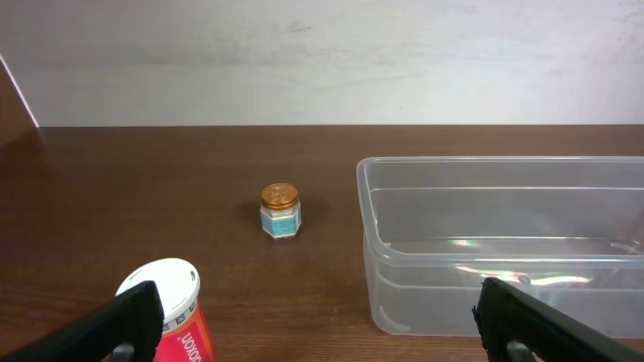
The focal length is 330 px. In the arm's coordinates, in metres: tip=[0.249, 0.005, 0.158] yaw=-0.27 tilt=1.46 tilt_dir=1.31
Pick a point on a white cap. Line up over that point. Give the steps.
White cap: at (171, 272)
Where the gripper would land: below the image
Error right in the image ≈ -0.076 m
Error up in the image ≈ 0.052 m
Image right, in the arm's axes = (cos(yaw), sin(yaw)) = (cos(-0.27), sin(-0.27)) = (0.964, -0.267)
Image up, in the arm's axes = (-sin(yaw), cos(yaw)) = (0.267, 0.964)
Move = error right × image right + error up × image up = -0.076 × (0.964, -0.267) + 0.052 × (0.267, 0.964) = (-0.059, 0.070) m
Target = tip + move = (0.249, 0.005) + (-0.059, 0.070) = (0.190, 0.075) m
Length of the move = √((-0.059)² + 0.070²) = 0.092 m
Lined up to begin with (within 0.02 m)? 0.092 ≥ 0.02, so no
